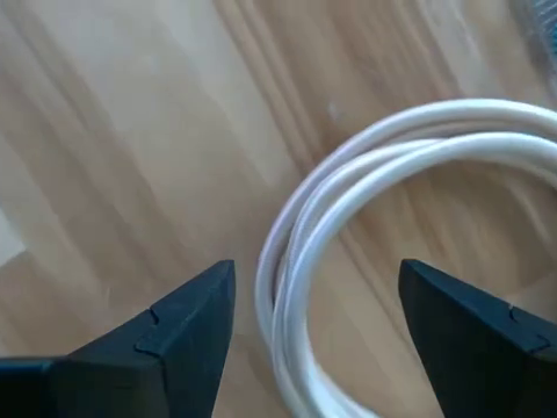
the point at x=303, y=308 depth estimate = 4.8 inches
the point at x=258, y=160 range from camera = 5.4 inches
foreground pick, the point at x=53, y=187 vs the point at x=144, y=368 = the point at x=144, y=368
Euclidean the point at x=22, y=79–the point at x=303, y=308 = 5.0 inches
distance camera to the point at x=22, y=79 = 5.3 inches
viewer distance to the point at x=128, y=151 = 5.4 inches
